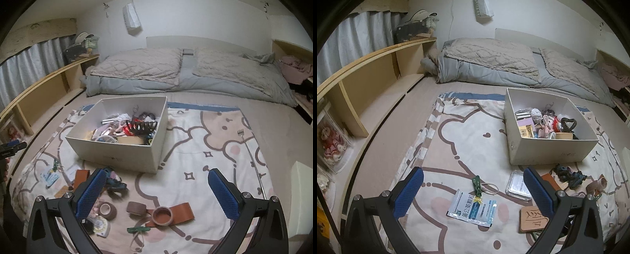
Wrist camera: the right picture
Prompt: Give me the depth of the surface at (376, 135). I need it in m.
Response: Around 0.382 metres

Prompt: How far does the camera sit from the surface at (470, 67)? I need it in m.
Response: Around 0.672 metres

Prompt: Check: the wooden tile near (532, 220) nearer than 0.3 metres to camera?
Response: Yes

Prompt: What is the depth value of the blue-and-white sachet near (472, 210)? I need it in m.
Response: Around 0.224 metres

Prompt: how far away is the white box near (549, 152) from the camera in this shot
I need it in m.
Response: Around 0.269 metres

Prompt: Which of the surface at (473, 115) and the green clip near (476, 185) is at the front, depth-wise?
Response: The green clip near (476, 185)

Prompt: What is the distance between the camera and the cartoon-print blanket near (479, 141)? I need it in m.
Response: Around 0.382 metres

